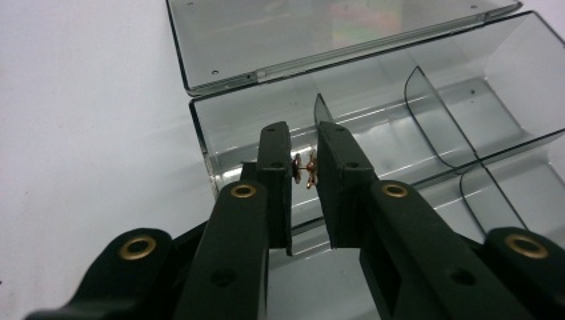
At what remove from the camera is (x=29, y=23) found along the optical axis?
0.202 metres

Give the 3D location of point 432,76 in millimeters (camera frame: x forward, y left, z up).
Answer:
(178, -93, 52)

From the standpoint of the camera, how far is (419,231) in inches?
2.40

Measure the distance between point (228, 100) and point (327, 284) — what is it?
99mm

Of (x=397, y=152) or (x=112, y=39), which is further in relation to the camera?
(x=112, y=39)

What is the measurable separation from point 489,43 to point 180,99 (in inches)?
7.30

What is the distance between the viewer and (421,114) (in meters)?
0.174

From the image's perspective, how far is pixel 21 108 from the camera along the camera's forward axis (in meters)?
0.174

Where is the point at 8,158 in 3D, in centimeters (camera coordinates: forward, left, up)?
(16.0, 15.3, 0.1)

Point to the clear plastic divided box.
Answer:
(467, 100)

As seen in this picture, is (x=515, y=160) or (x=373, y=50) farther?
(x=515, y=160)

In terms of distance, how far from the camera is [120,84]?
183mm

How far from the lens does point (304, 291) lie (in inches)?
5.37

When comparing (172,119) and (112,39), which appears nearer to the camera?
(172,119)

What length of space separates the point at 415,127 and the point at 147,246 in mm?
158

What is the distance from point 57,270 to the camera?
0.137 metres

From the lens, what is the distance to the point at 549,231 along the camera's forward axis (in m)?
0.151

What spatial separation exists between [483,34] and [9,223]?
0.874ft
